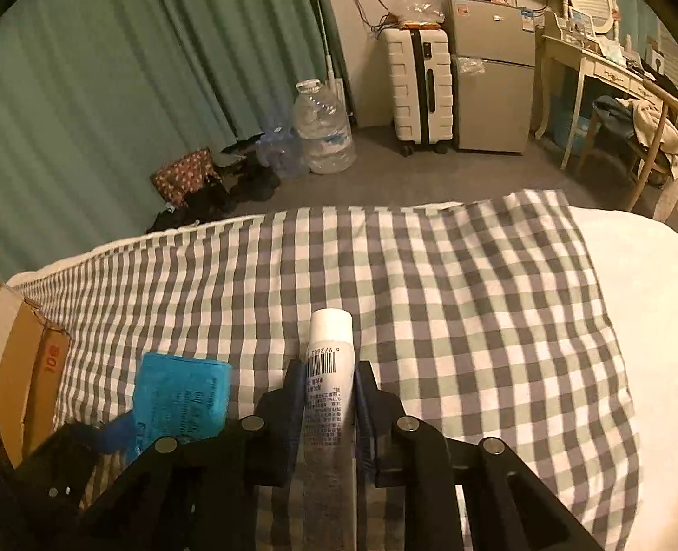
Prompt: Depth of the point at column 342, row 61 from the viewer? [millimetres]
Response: 1263 millimetres

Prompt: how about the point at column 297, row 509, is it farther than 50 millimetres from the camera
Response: yep

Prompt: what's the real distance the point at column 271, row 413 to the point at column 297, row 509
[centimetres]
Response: 7.1 centimetres

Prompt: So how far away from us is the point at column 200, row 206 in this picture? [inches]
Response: 46.9 inches

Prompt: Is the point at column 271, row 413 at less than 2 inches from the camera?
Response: nope

